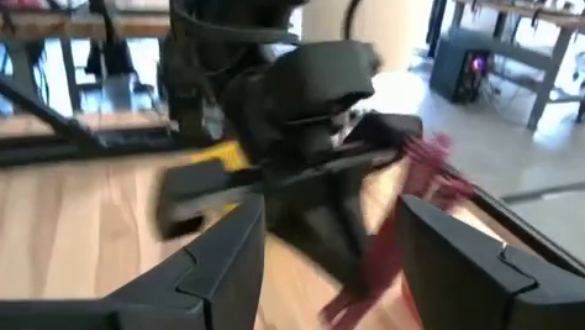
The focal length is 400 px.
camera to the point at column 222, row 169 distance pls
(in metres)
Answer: 0.21 meters
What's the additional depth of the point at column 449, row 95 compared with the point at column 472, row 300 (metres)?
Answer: 3.53 meters
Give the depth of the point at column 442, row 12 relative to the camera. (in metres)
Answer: 3.90 meters
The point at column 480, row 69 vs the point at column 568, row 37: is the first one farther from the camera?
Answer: yes
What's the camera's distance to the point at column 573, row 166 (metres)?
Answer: 2.64 meters
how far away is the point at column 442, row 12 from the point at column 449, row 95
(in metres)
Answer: 0.93 meters
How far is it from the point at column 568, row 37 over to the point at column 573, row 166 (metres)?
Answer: 1.02 meters
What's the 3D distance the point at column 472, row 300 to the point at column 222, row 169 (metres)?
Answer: 0.16 meters
